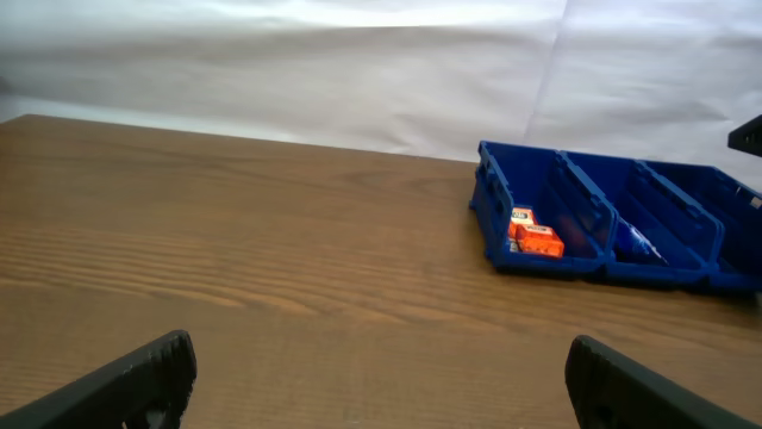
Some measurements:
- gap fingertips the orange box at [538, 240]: 12.6 in.
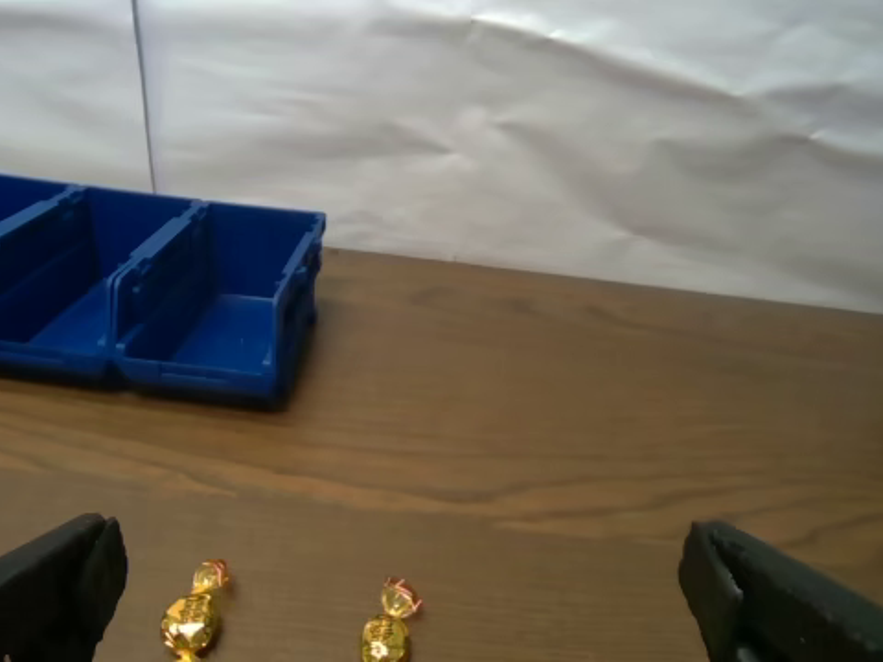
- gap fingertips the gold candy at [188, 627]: 7.6 in.
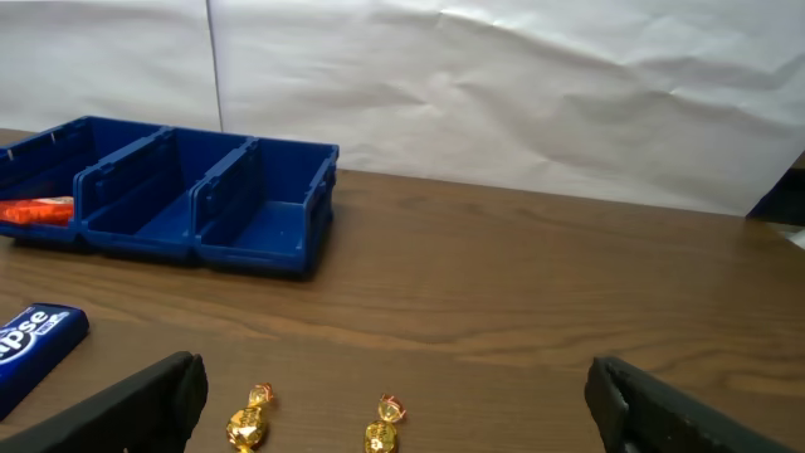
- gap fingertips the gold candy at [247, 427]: 7.6 in.
